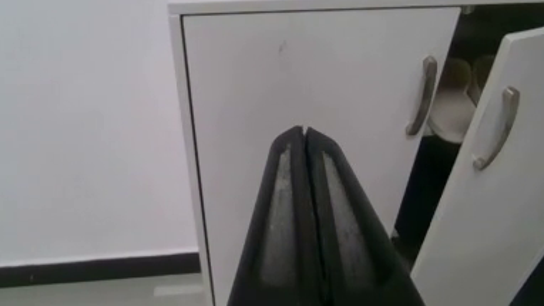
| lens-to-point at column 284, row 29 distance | 15 in |
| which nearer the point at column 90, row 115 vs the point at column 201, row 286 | the point at column 90, row 115 |
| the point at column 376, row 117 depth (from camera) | 18 in |
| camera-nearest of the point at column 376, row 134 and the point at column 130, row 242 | the point at column 376, row 134 |
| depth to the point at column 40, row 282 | 38 in |
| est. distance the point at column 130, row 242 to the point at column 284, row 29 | 27 in |
